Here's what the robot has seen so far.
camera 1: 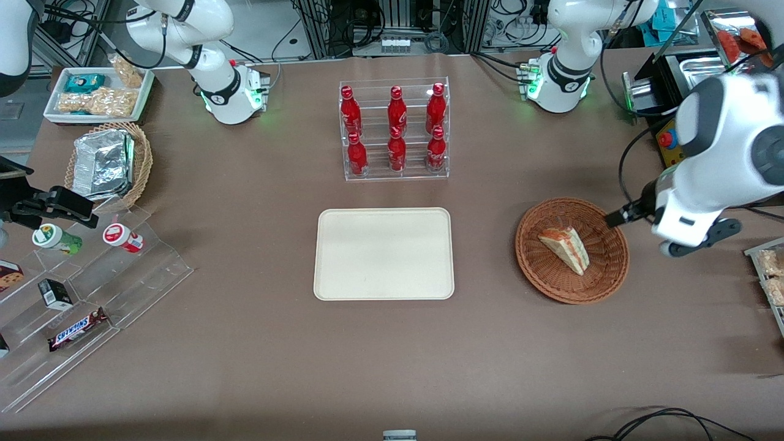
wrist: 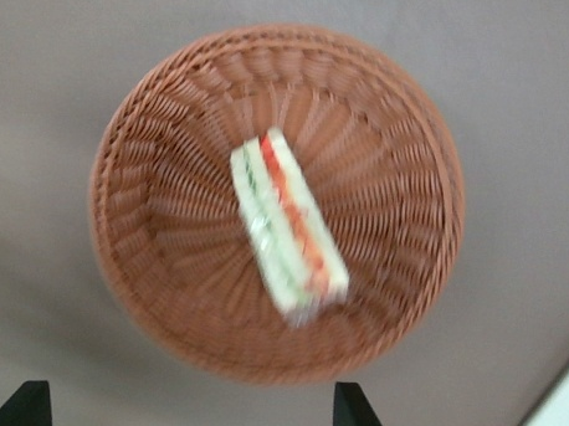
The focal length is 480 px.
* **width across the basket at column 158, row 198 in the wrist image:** 11 in
